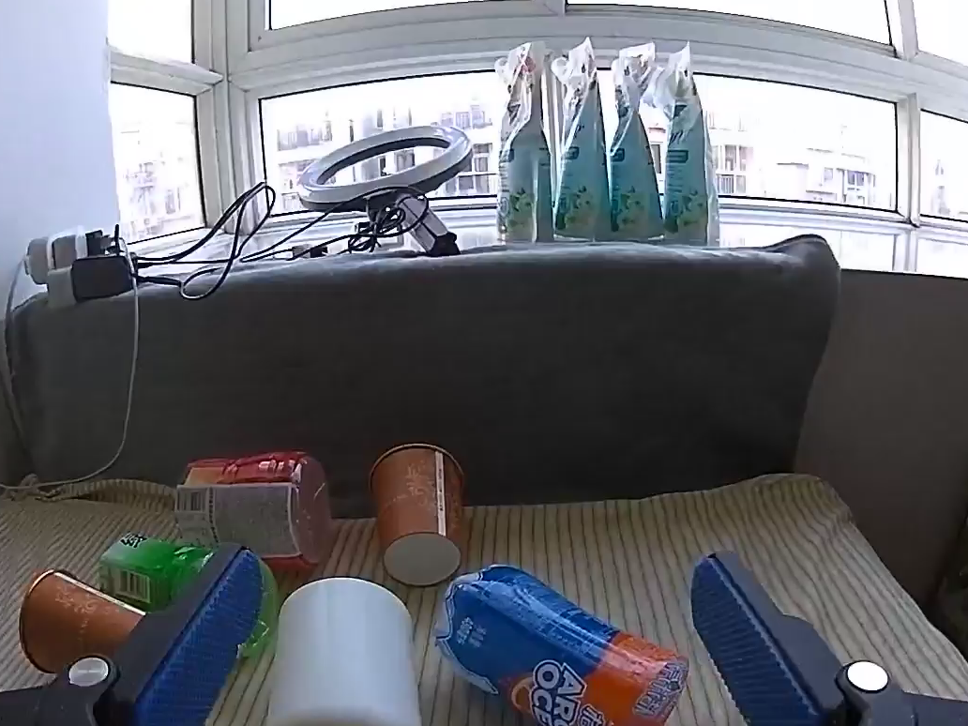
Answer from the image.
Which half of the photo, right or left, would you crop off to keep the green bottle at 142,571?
Right

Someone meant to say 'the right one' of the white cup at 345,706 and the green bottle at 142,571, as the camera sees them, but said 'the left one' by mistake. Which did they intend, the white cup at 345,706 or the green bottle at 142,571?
The white cup

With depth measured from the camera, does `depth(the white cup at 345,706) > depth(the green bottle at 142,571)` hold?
No

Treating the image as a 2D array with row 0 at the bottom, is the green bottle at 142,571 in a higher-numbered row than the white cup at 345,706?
Yes

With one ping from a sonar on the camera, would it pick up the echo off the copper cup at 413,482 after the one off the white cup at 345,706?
Yes

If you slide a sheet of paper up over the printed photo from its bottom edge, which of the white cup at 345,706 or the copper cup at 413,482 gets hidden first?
The white cup

